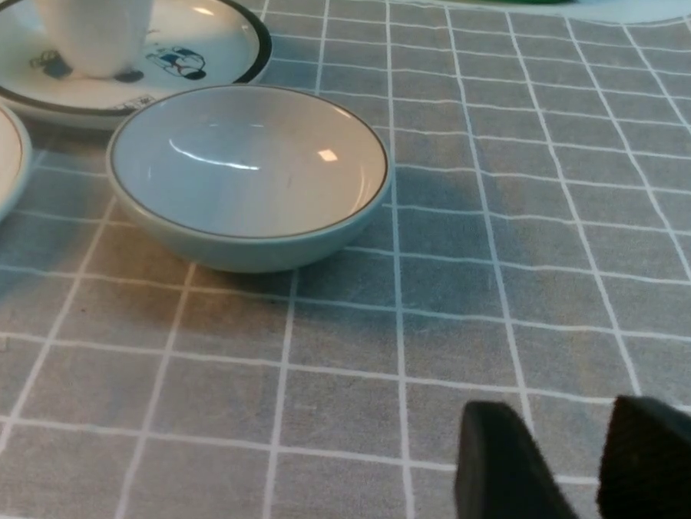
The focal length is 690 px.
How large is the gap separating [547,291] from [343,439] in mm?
131

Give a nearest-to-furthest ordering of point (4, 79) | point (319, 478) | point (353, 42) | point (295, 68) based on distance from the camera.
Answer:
point (319, 478) < point (4, 79) < point (295, 68) < point (353, 42)

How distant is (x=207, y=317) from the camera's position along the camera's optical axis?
29.9cm

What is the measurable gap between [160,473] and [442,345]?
0.128 m

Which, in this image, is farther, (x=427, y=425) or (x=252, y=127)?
(x=252, y=127)

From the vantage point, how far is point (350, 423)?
10.48 inches

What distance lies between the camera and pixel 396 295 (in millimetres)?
322

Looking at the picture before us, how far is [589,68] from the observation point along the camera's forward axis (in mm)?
518

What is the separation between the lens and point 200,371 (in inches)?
10.90

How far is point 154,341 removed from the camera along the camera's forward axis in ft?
0.939

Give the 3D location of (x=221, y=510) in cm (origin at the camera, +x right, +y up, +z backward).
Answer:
(-4.2, -8.5, -23.4)

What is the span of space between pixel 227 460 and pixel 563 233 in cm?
21.5

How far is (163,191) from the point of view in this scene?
338mm

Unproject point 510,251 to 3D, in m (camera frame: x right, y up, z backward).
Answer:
(0.082, 0.004, -0.353)

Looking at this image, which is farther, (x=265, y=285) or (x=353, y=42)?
(x=353, y=42)

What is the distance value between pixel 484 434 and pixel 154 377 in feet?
0.651

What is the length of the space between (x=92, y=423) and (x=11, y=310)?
0.072 meters

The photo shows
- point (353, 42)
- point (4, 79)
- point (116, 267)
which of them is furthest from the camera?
point (353, 42)

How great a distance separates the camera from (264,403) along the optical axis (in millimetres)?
269

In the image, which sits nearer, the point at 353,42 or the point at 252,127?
the point at 252,127

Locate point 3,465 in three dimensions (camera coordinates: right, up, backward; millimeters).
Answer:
(-119, -72, -237)

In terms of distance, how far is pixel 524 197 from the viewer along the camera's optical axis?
38.9 cm

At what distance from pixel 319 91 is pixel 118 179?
0.642 feet
